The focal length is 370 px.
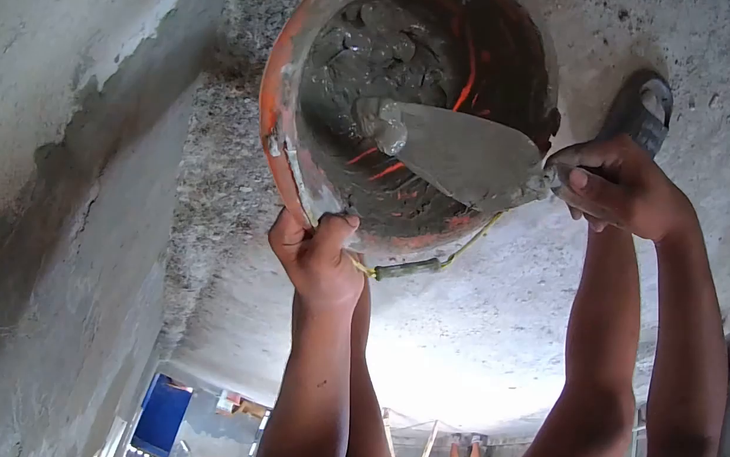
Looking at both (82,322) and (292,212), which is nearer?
(292,212)

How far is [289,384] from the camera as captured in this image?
1.164 feet

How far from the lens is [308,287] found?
0.320 meters

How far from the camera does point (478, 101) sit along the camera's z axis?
40.5 cm

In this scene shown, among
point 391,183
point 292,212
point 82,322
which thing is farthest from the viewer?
point 82,322

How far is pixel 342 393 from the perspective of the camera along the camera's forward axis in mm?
368

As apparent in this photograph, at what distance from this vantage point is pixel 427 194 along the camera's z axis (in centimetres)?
41.6

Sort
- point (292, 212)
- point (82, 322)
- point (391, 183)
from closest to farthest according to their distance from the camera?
point (292, 212) < point (391, 183) < point (82, 322)

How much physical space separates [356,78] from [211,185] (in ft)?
1.963

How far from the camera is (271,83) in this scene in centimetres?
24.4

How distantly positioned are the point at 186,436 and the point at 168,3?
5.328 m

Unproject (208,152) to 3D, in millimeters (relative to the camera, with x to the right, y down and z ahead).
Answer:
(-358, -172, 771)

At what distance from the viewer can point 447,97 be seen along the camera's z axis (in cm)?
44.1

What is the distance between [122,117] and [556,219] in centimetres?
88.1

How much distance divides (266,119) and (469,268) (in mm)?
872

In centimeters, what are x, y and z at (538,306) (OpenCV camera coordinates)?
(58.2, 26.6, 110.2)

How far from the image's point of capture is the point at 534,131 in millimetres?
346

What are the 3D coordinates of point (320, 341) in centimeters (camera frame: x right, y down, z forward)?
(-4.1, 11.0, 34.1)

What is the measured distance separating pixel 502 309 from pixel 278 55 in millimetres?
1134

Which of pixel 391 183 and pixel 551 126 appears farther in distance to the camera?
pixel 391 183

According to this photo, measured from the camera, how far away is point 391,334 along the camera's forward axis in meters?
1.509

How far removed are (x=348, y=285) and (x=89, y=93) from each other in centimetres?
30.9
